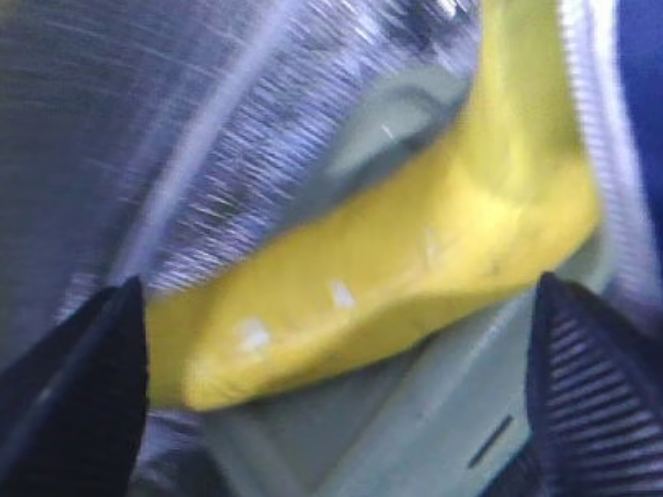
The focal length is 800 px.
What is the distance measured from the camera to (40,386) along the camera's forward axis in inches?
3.53

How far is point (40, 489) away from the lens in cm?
8.6

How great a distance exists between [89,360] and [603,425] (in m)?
0.060

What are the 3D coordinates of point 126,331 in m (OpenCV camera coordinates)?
(-0.028, 0.011, 0.111)

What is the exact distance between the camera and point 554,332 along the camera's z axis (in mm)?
109

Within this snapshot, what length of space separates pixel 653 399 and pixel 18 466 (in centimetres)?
6.4

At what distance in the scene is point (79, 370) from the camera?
9.5cm

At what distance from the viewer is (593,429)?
99 mm

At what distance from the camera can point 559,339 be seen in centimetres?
10.8

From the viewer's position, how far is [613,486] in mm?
94

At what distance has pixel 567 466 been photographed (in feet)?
0.356

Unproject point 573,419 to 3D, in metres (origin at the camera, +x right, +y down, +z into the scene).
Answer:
(0.031, 0.021, 0.104)

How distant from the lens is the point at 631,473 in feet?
0.290

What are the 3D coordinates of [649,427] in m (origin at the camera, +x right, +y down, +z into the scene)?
(0.032, 0.018, 0.084)
